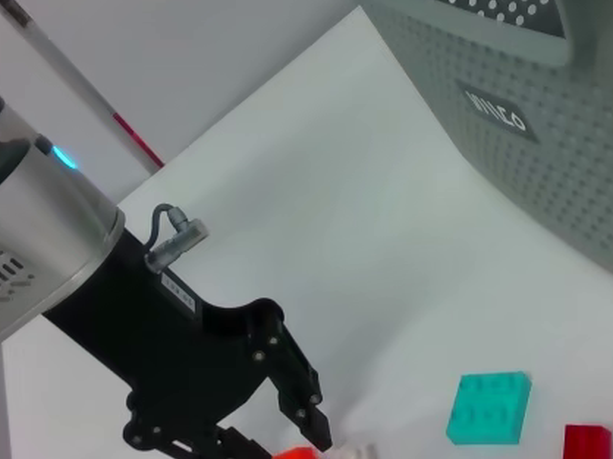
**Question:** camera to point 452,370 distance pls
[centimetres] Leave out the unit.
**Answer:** 42.3

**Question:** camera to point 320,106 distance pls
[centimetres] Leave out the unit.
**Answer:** 70.3

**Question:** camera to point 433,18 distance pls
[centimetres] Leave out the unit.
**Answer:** 33.6

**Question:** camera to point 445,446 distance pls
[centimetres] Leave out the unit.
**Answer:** 39.5

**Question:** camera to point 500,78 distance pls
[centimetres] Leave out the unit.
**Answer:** 32.9

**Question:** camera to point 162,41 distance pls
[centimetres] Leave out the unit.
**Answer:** 77.9

